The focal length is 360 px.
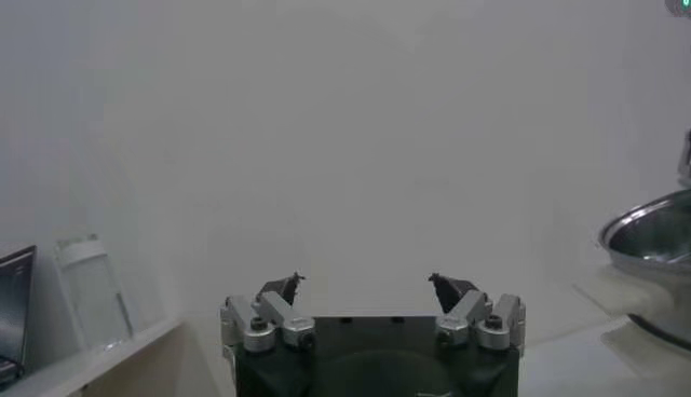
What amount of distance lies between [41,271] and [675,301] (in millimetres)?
923

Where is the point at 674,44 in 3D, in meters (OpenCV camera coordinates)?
(0.525, -0.249, 0.566)

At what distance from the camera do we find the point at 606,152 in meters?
0.60

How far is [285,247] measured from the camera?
0.64m

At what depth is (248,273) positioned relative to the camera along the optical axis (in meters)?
0.65

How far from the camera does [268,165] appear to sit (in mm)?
630

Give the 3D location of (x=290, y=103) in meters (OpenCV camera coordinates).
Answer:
(-0.098, -0.169, 0.620)

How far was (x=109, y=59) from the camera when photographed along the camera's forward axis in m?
0.63

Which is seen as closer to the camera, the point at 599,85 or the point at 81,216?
the point at 599,85

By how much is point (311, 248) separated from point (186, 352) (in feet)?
1.02

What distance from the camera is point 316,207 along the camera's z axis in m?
0.63

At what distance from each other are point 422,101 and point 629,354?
1.442ft

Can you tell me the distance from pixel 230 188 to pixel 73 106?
32.5cm

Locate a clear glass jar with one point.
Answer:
[92, 292]

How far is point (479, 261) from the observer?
625 mm

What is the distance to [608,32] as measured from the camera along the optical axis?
0.58 meters
